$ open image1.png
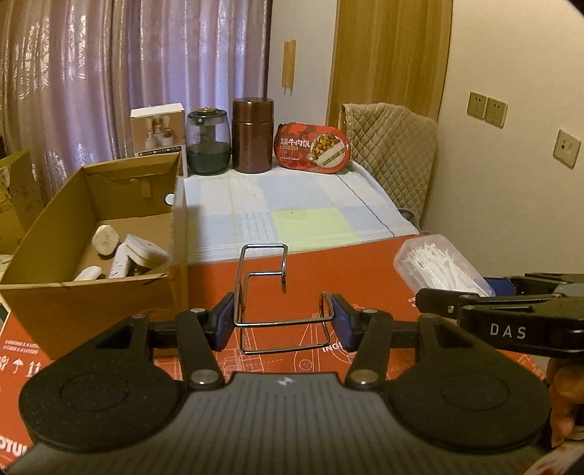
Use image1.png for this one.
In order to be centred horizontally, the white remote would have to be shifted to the right.
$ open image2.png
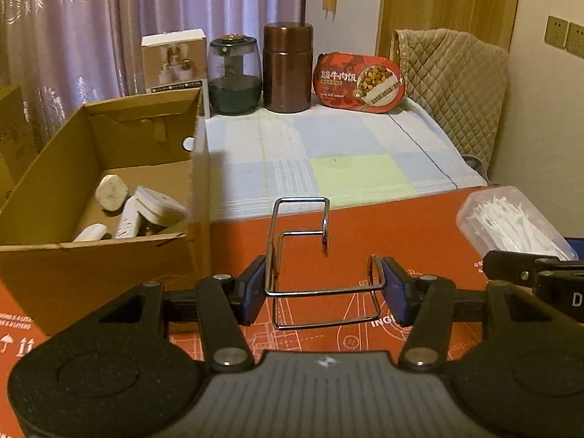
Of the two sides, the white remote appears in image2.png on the left.
